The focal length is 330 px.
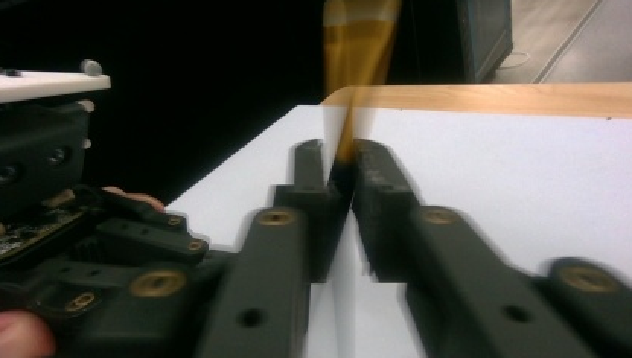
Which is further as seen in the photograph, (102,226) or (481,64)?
(481,64)

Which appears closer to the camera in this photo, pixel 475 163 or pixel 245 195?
pixel 475 163

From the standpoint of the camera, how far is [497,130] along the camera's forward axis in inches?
12.40

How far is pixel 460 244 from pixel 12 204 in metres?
0.149

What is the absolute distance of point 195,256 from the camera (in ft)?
0.403

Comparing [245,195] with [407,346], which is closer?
[407,346]

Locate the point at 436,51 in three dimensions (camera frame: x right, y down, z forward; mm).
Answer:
(480, -511, 1316)

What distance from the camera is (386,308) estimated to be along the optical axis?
0.704 ft

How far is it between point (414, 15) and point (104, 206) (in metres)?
1.332

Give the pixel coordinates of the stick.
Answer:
[358,41]

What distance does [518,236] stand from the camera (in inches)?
8.65

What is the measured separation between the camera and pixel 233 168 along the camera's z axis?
455mm

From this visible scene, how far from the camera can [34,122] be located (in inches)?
4.70

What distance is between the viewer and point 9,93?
0.109 m

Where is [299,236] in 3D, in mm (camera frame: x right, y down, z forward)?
(-3, 11, 65)

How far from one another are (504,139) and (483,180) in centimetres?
6.0

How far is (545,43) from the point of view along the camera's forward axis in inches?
74.81
